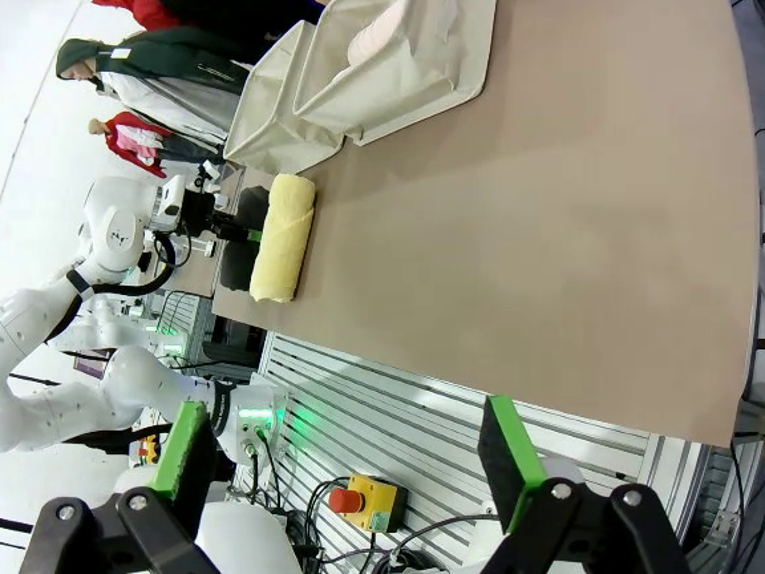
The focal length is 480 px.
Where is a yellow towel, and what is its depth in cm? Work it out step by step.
Location: (276, 270)
Edges: (270, 300), (297, 175)
Apparent size = sqrt((297 - 270)**2 + (300 - 175)**2) = 128 px
True size ~ 21.5 cm
Depth = focal length * true size / apparent size = 480 * 21.5 / 128 = 80.6 cm
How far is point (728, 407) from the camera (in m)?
0.234
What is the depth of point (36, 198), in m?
3.884
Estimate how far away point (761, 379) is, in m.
0.774
